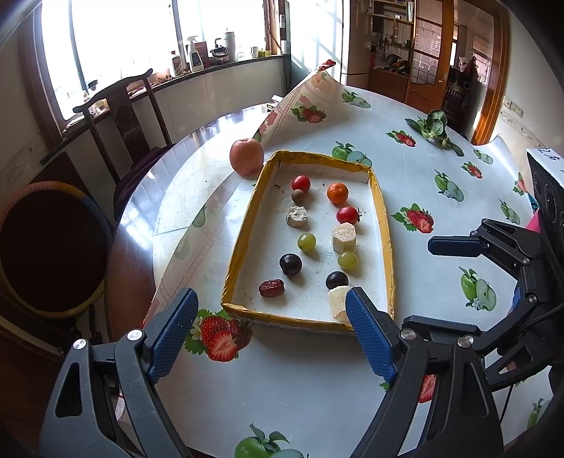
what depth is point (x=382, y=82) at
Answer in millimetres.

Roughly 1565 millimetres

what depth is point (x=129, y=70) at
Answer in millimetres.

Roughly 819 millimetres

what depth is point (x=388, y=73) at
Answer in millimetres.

Roughly 1471 millimetres

